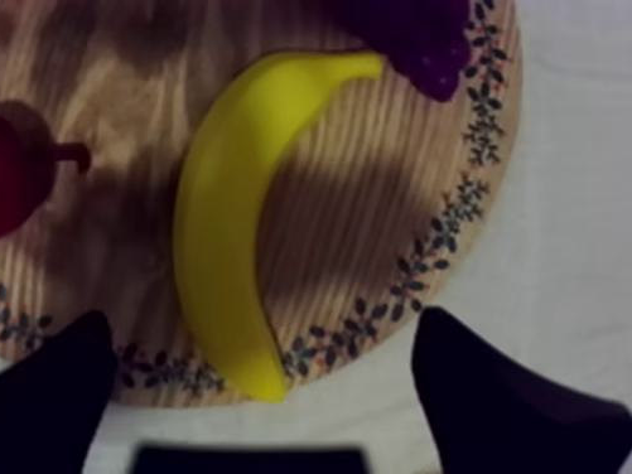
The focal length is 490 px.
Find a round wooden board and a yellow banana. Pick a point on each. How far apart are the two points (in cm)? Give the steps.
Round wooden board: at (350, 214), depth ~ 20.9 cm
Yellow banana: at (223, 214), depth ~ 16.8 cm
Offset across the image ~ 4.9 cm
Depth offset = 20.9 - 16.8 = 4.1 cm
Straight-line distance = sqrt(offset across the image**2 + depth offset**2) = sqrt(4.9**2 + 4.1**2) = 6.4 cm
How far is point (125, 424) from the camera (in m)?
0.22
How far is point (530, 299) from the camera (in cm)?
25.0
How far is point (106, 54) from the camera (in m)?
0.18
